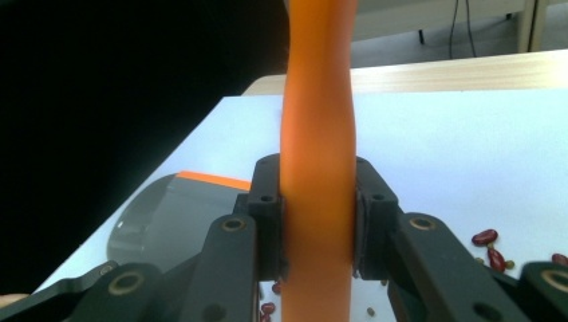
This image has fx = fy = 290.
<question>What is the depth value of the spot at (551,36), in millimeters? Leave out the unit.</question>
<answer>1233</answer>
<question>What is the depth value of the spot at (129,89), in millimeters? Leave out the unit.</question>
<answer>820</answer>
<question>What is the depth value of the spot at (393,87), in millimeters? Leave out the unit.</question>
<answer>402</answer>
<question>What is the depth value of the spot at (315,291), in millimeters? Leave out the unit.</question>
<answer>89</answer>
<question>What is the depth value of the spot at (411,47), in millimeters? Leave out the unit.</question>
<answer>1689</answer>
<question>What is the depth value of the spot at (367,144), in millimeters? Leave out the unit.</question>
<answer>316</answer>
